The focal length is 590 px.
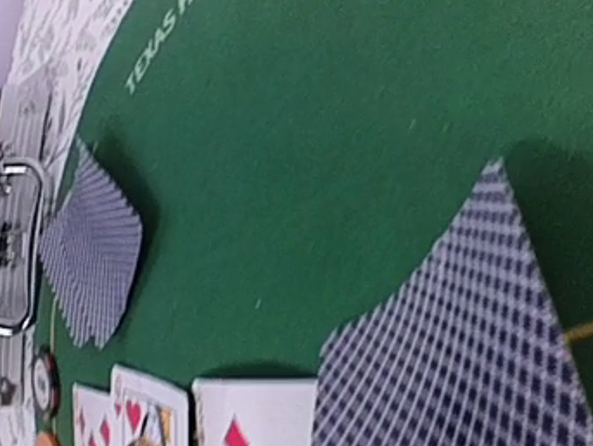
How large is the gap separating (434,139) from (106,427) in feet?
0.596

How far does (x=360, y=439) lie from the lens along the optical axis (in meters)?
0.109

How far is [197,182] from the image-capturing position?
19.6 cm

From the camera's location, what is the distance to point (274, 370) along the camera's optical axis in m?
0.155

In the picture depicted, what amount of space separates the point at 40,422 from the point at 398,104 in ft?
0.915

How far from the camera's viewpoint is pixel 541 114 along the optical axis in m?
0.106

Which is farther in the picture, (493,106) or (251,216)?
(251,216)

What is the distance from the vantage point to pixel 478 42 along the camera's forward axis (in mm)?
119

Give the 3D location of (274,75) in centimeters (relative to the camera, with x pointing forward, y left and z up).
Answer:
(17.2, 0.7, 4.4)

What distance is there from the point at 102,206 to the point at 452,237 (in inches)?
6.67

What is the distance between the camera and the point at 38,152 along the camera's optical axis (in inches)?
13.90

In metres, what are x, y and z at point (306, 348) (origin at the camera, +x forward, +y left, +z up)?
(0.146, -0.003, -0.031)

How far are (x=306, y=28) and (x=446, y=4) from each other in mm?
49

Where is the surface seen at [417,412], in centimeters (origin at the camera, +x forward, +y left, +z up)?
(10.1, -2.2, -3.4)

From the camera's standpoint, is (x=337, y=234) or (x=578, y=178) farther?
(x=337, y=234)

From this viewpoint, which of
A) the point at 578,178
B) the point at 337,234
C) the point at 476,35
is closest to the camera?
the point at 578,178

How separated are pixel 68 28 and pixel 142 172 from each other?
0.191m

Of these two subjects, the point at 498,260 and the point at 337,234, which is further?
the point at 337,234

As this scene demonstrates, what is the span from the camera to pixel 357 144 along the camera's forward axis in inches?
5.61

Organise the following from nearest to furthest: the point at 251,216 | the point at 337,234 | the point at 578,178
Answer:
the point at 578,178
the point at 337,234
the point at 251,216

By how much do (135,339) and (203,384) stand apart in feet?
0.186

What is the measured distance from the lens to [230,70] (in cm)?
19.1

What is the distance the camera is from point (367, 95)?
142 mm
